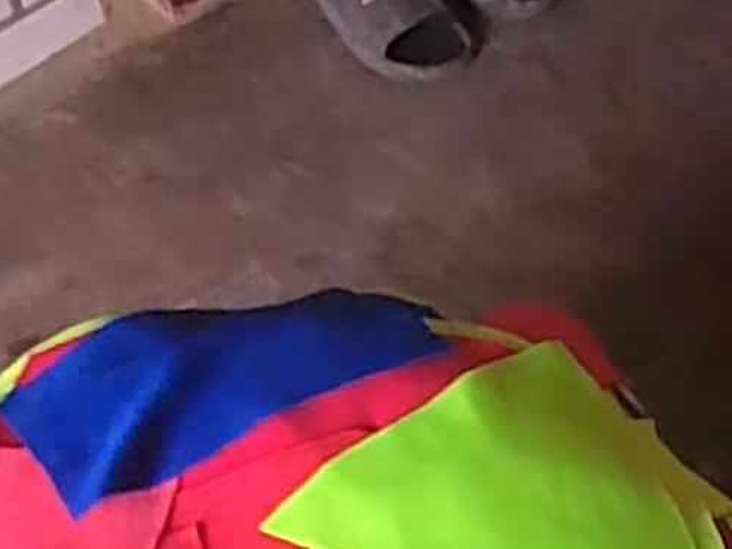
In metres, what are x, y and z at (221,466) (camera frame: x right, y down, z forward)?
(-0.051, 0.068, 0.408)

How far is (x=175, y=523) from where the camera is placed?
1.283 feet

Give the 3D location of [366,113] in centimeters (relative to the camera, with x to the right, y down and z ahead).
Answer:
(0.0, -17.5, 126.8)

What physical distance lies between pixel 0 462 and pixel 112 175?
83.4 centimetres

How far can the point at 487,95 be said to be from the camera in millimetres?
1268

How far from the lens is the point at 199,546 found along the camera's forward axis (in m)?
0.38

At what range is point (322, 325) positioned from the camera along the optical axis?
45.5 cm

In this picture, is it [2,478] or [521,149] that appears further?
[521,149]

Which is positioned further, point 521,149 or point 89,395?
point 521,149

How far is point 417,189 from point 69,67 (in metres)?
0.42

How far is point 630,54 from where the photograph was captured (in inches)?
54.99

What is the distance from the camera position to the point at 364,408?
420mm

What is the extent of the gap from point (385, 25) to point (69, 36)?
349mm

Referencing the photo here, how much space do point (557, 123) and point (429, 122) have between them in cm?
13.7

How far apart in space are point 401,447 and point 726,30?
3.761 feet

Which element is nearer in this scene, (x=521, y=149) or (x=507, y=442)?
(x=507, y=442)

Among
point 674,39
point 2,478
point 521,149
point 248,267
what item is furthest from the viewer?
point 674,39

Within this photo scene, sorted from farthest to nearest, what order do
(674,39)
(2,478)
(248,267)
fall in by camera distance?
(674,39)
(248,267)
(2,478)

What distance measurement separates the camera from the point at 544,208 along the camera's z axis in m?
1.19

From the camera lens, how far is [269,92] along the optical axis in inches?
50.83

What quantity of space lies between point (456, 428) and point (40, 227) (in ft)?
2.76

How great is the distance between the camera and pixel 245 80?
130.0 cm

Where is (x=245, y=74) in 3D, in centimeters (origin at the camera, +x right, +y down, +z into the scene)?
(-13.4, -22.2, 130.6)
